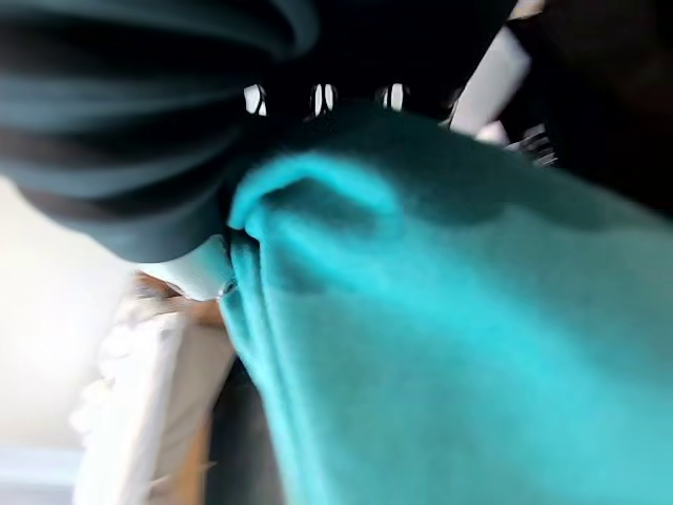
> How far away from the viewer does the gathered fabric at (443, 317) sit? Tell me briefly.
Somewhere near 6.9 centimetres.
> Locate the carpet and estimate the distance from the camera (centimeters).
The camera can't see the carpet from here.
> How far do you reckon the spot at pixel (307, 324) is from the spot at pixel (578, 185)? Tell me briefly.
About 6.7 centimetres.
